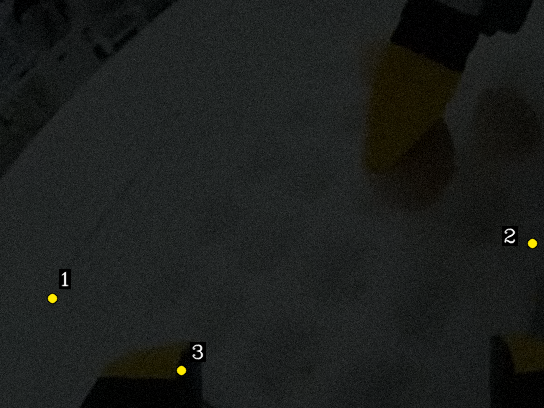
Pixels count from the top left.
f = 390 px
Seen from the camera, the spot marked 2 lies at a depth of 0.146 m.
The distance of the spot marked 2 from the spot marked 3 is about 0.151 m.
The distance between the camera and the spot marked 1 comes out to 0.362 m.
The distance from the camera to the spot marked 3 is 0.093 m.
